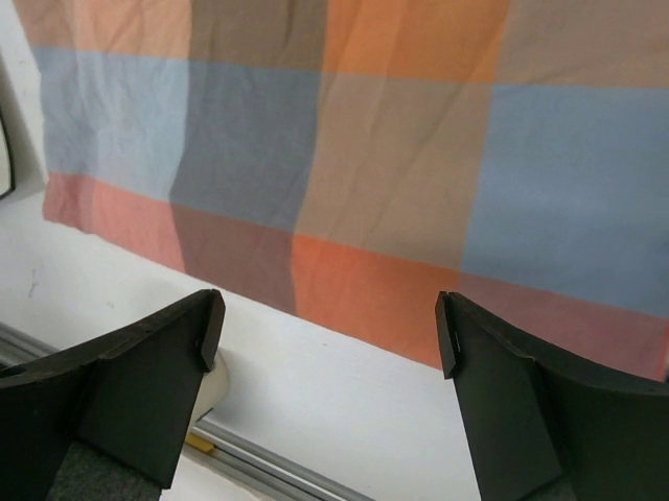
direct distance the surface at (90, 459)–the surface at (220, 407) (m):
0.316
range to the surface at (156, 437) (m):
0.104
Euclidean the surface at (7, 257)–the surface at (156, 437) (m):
0.481
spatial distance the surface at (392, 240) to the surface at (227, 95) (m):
0.148
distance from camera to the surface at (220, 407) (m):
0.369
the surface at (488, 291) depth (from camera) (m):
0.232
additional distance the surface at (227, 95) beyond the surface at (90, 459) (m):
0.197
